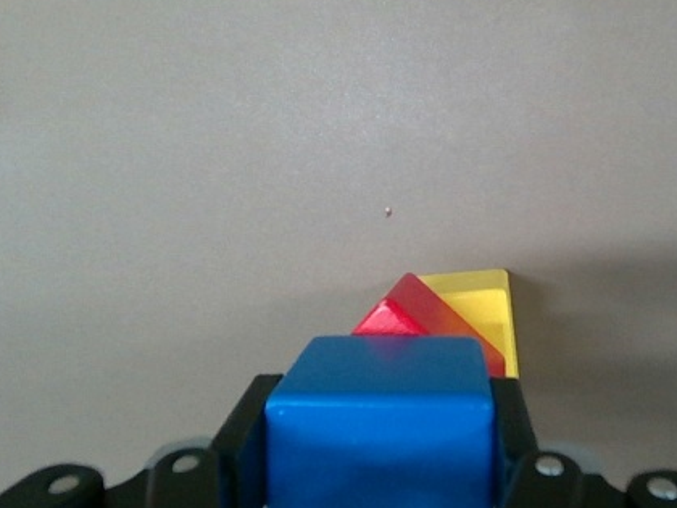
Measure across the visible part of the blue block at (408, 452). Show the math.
Real size ≈ 4.7 cm
Endpoints: (268, 452), (490, 452)
Size in the image = 490 − 268 = 222 px
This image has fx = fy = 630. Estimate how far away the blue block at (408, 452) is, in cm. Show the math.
Depth = focal length × real size / size in the image = 630 × 4.7 / 222 = 13.3 cm
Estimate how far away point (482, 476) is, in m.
0.130
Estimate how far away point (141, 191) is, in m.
0.292
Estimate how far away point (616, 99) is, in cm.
26.7
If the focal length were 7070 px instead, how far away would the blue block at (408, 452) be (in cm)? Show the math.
Depth = focal length × real size / size in the image = 7070 × 4.7 / 222 = 149.7 cm
